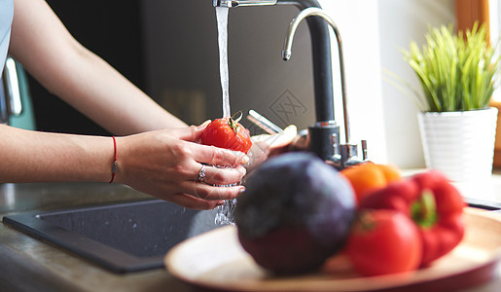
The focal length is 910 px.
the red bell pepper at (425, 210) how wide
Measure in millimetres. 73 millimeters
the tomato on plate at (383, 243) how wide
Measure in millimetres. 58 millimeters
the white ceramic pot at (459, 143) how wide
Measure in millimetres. 128 millimeters
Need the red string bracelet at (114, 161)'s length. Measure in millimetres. 59 millimeters
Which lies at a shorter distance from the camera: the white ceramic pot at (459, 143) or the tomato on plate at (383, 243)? the tomato on plate
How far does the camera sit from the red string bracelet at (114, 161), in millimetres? 1145 millimeters
